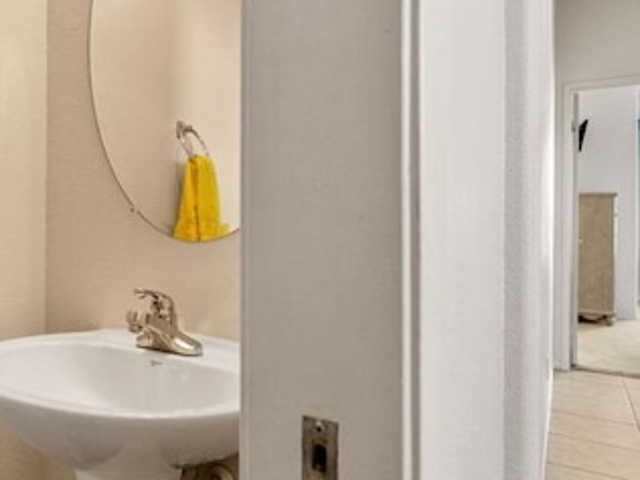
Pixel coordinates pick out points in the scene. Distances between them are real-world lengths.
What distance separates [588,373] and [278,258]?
4.68m

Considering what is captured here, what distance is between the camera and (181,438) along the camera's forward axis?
90 centimetres

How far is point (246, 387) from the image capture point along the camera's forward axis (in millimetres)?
513

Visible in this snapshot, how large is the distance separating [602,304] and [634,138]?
1689mm

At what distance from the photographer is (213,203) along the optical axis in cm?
138

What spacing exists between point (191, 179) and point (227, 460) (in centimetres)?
62

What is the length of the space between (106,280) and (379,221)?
3.85ft

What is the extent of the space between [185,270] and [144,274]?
0.11 m

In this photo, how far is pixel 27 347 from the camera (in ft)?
4.04

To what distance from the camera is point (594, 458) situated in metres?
3.08

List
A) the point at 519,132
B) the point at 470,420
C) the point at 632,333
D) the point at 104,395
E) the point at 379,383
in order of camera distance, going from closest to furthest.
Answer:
the point at 379,383 → the point at 470,420 → the point at 519,132 → the point at 104,395 → the point at 632,333

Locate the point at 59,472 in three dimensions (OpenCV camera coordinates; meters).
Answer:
(-0.68, 0.61, 1.54)

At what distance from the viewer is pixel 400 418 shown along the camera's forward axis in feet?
1.50

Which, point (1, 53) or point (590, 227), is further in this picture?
point (590, 227)

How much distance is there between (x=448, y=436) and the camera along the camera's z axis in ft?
1.77

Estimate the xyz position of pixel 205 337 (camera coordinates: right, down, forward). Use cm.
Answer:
(-25, 21, 135)

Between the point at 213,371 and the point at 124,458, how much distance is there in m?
0.28

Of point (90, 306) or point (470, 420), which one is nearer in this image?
point (470, 420)

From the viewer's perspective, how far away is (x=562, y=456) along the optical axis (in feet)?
10.1

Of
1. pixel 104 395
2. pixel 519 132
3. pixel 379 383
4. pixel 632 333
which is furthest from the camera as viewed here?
pixel 632 333

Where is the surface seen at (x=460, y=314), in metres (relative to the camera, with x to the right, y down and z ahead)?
(0.11, 0.06, 0.57)

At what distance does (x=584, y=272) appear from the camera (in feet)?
22.9

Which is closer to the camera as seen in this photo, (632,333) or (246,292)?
(246,292)
